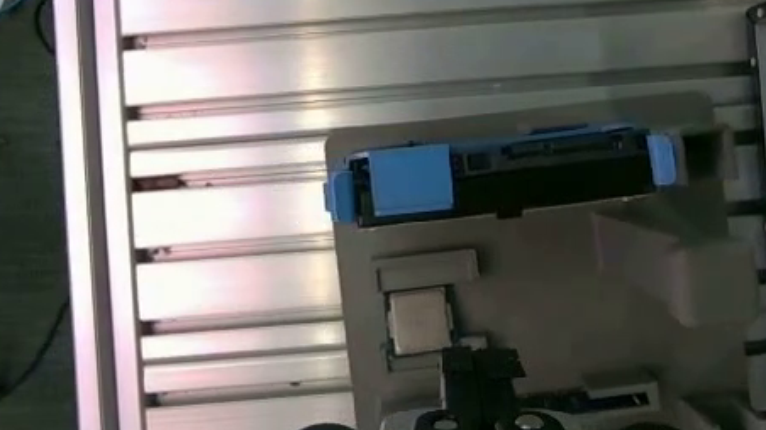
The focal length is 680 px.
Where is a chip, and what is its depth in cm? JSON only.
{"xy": [417, 320], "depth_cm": 35.7}
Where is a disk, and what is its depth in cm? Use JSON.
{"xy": [495, 175], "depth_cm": 22.3}
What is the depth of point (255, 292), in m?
0.374
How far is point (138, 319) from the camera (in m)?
0.373
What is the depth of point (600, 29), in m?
0.384
